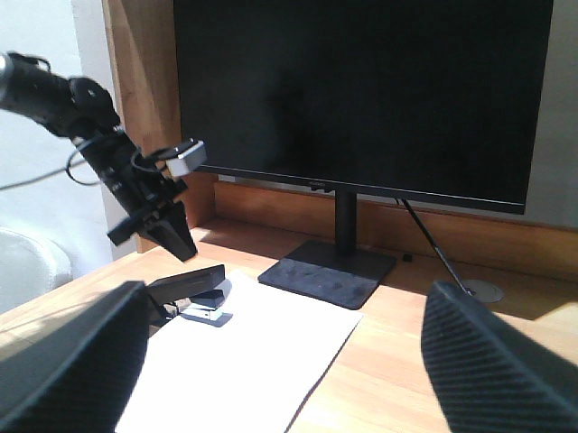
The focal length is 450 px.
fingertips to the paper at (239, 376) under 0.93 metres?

yep

